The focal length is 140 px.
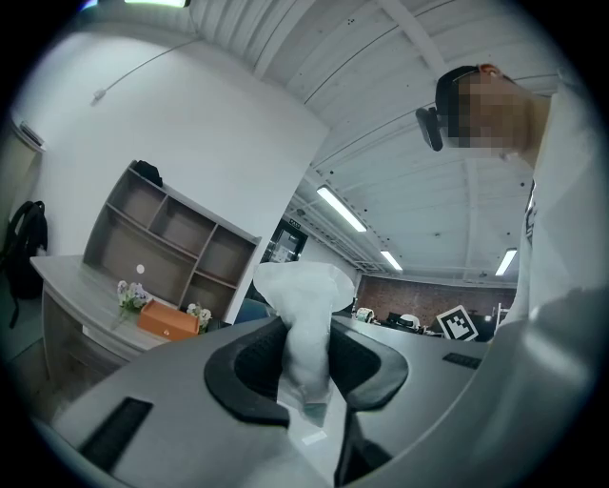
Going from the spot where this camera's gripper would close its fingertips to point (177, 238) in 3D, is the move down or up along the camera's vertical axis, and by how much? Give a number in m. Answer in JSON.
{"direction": "up", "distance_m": 0.078}

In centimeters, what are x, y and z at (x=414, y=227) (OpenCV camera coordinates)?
(210.5, -29.9, 232.2)

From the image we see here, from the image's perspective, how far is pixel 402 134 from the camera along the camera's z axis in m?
1.142

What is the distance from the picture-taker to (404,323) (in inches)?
93.96

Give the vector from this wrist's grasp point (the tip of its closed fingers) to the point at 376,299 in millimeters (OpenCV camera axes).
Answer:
(2530, 1932, 4396)

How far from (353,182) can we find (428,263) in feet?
10.374

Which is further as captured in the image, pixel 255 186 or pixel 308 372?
pixel 255 186

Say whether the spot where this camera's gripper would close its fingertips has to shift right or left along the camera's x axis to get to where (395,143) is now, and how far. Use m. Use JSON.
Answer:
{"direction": "right", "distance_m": 1.032}

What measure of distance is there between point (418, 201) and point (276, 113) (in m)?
2.212

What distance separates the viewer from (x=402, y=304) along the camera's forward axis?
3.719 meters

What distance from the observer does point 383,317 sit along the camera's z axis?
400.2 cm

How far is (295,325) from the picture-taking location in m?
0.086

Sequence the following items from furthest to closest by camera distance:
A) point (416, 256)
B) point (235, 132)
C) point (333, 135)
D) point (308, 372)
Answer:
point (416, 256) → point (333, 135) → point (235, 132) → point (308, 372)

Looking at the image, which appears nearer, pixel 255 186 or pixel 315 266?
pixel 315 266

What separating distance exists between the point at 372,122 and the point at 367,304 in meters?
5.193

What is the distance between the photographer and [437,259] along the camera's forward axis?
2.796 meters

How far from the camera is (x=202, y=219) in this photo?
74.9cm

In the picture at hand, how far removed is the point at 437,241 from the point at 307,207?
280.4 cm

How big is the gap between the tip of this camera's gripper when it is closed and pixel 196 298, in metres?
0.919

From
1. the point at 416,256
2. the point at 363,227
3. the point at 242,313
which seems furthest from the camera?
the point at 416,256

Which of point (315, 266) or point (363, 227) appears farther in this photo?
point (363, 227)

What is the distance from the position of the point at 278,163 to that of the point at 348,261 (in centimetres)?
468.2

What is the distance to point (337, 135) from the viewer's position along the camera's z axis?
150.5 cm

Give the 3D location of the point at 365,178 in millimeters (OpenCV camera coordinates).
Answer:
(925, -958, 1931)

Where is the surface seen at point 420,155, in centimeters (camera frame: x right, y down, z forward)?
(134.5, -100.9, 123.1)

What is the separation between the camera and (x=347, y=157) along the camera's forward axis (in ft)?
5.697

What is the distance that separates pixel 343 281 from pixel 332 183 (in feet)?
8.153
